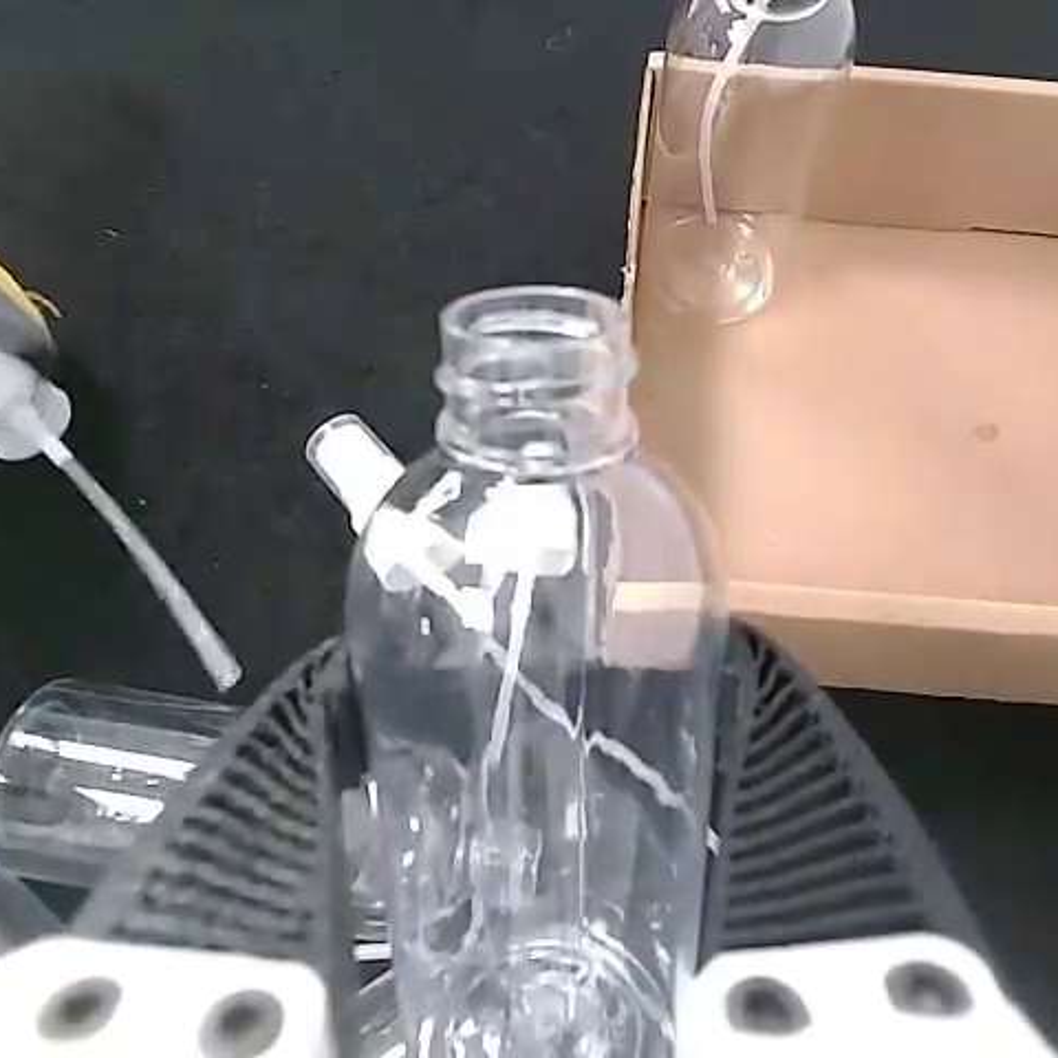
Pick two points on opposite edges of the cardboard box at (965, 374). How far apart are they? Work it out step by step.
Actual span ≈ 15.7 cm
Edges: (947, 696), (982, 77)
Apparent span = √((982 − 947)² + (696 − 77)²) = 620 px
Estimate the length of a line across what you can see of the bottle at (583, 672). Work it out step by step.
Actual span ≈ 4.3 cm
Edges: (353, 672), (717, 672)
Apparent span = 717 − 353 = 364 px
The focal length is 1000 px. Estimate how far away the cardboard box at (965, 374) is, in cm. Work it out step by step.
Distance = focal length × actual span ÷ apparent span = 1000 × 15.7 ÷ 620 = 25.3 cm
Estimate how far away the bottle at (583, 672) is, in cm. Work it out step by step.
Distance = focal length × actual span ÷ apparent span = 1000 × 4.3 ÷ 364 = 11.8 cm
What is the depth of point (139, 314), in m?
0.281
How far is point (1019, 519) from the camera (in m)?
0.259
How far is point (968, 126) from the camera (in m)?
0.271
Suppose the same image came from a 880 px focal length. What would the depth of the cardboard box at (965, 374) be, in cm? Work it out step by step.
Distance = focal length × actual span ÷ apparent span = 880 × 15.7 ÷ 620 = 22.3 cm
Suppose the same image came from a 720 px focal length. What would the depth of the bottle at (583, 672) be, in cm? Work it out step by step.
Distance = focal length × actual span ÷ apparent span = 720 × 4.3 ÷ 364 = 8.5 cm
